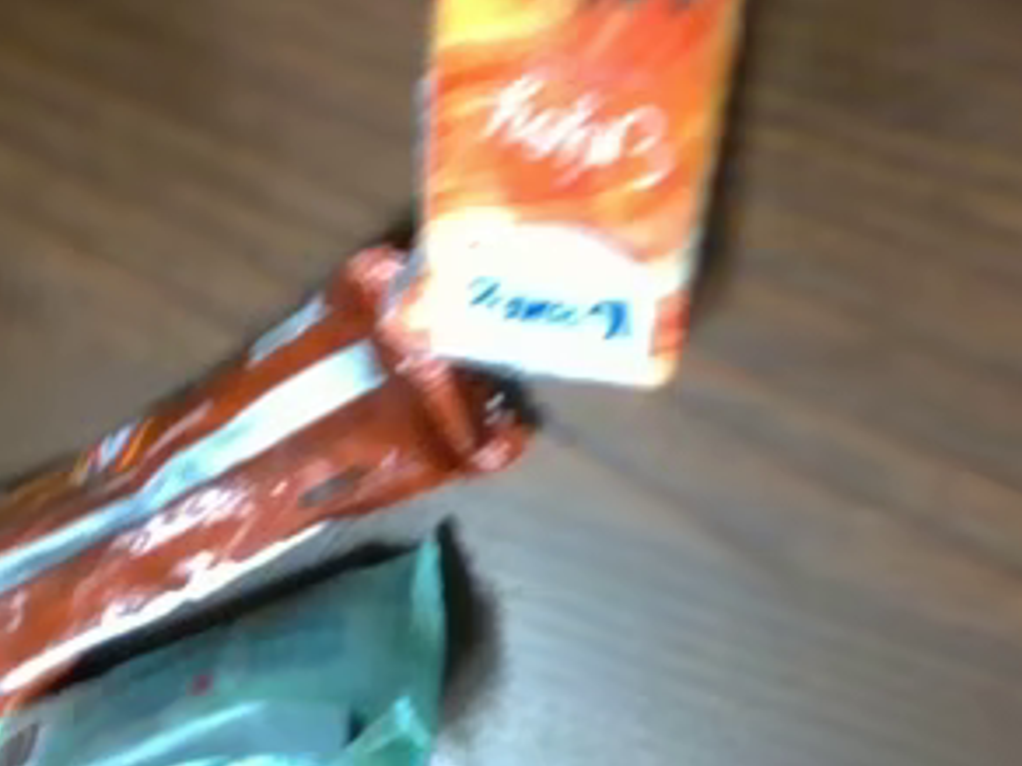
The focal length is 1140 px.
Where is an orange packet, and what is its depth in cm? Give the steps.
Position in the image: (586, 22)
Edges: (424, 128), (707, 175)
Size in the image = sqrt((707 - 424)^2 + (175 - 128)^2) = 287 px
True size: about 4.9 cm
Depth = focal length * true size / size in the image = 1140 * 4.9 / 287 = 19.5 cm
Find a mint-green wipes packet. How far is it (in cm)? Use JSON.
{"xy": [222, 760], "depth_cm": 20.9}
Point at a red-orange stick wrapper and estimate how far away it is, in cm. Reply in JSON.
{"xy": [330, 424], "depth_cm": 22.1}
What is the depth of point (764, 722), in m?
0.234
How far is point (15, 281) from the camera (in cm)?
25.6
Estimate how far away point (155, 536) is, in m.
0.229
